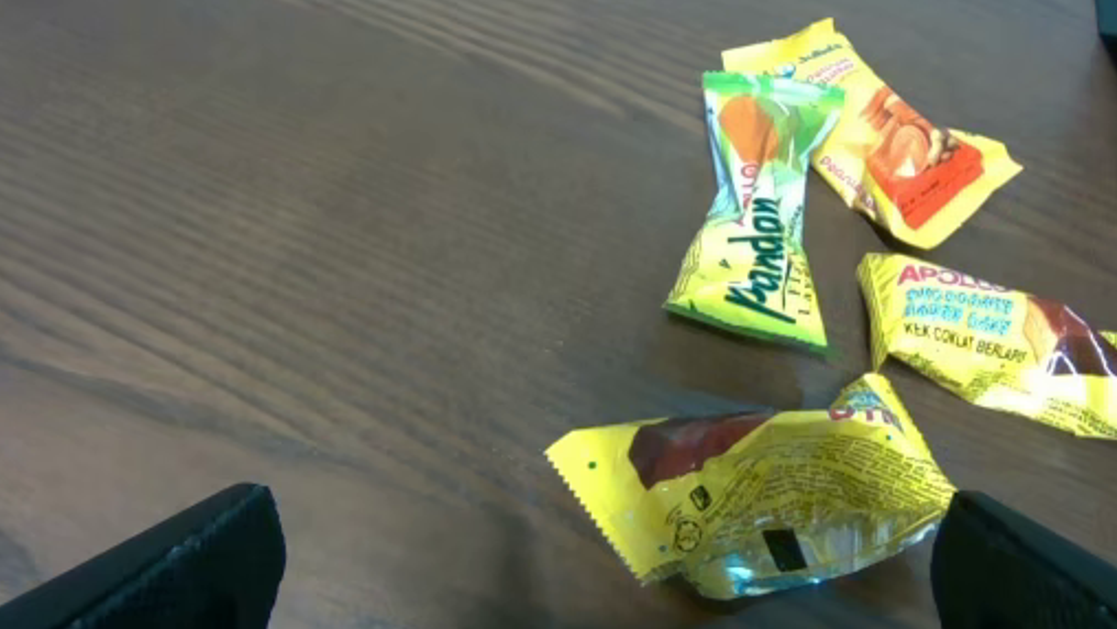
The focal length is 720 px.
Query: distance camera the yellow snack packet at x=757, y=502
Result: 18.1 cm
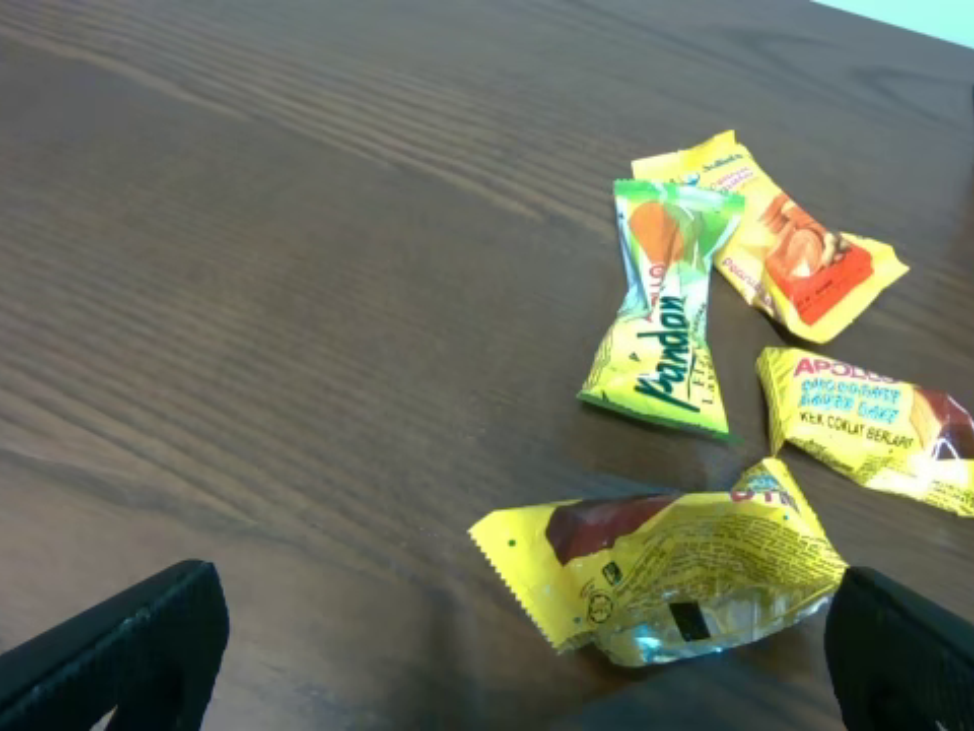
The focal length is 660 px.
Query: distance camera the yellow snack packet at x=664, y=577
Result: 18.1 cm
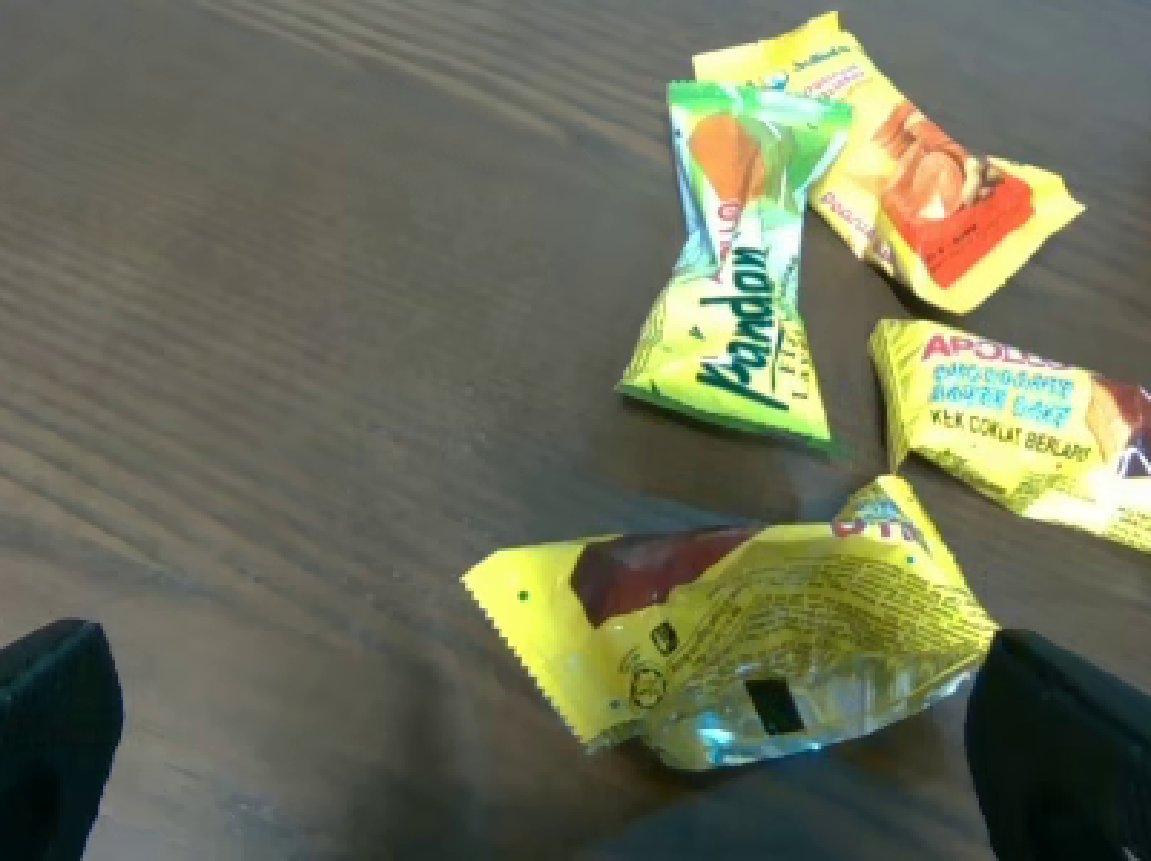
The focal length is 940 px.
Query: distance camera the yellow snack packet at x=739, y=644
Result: 18.1 cm
